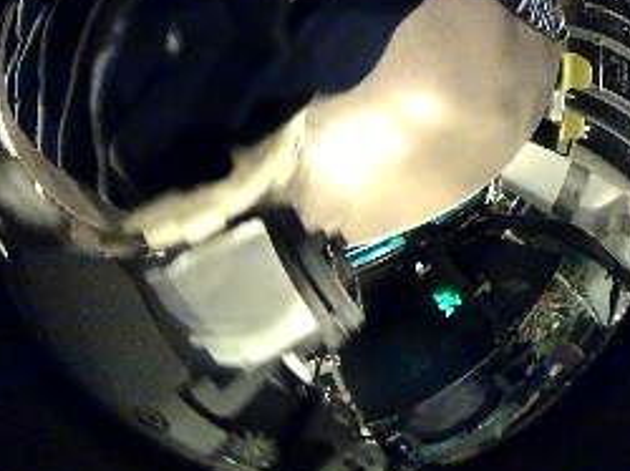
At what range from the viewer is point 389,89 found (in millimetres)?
52

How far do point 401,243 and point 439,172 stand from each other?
0.171 m

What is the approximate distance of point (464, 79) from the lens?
5.4 cm

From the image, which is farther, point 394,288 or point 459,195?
point 394,288

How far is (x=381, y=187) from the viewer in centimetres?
8.5

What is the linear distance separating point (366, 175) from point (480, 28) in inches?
4.01

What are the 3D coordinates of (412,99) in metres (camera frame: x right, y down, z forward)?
(0.040, -0.051, 0.057)

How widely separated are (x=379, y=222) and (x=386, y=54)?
3.22 inches

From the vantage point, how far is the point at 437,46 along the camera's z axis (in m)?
0.041

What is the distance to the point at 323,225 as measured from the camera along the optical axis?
0.302 feet

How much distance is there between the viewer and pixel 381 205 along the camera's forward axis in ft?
0.306

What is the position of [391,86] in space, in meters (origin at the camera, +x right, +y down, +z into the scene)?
(0.029, -0.052, 0.052)

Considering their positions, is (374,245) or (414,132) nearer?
(414,132)

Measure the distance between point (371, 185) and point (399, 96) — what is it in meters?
0.040

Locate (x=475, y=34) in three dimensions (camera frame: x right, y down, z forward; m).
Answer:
(0.083, -0.085, 0.036)

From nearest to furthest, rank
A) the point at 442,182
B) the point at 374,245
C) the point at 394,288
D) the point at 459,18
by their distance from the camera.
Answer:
1. the point at 459,18
2. the point at 442,182
3. the point at 374,245
4. the point at 394,288

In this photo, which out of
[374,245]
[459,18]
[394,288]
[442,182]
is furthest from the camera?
[394,288]

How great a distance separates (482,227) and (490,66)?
0.357m

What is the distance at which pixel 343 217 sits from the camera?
92 millimetres

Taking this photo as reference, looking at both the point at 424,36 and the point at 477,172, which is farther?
the point at 477,172

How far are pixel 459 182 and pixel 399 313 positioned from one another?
23.8 cm

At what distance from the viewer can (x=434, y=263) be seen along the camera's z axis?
0.780ft

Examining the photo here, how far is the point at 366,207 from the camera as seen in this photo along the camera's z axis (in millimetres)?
91
